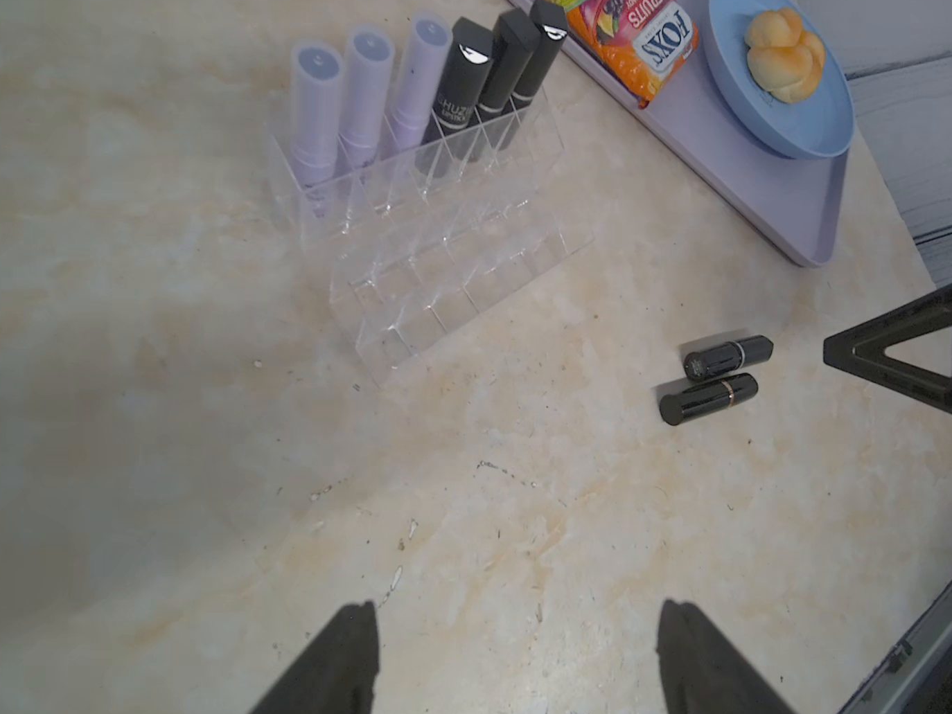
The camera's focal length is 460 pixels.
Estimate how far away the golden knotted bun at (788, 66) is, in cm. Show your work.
Actual span ≈ 5.6 cm
Edge pixels: (750, 70), (813, 65)
Span in pixels = √((813 - 750)² + (70 - 65)²) = 63 px
Distance = focal length × actual span / span in pixels = 460 × 5.6 / 63 = 40.9 cm
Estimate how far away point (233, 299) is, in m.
0.22
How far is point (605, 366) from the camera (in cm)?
29.7
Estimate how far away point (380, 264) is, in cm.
25.0
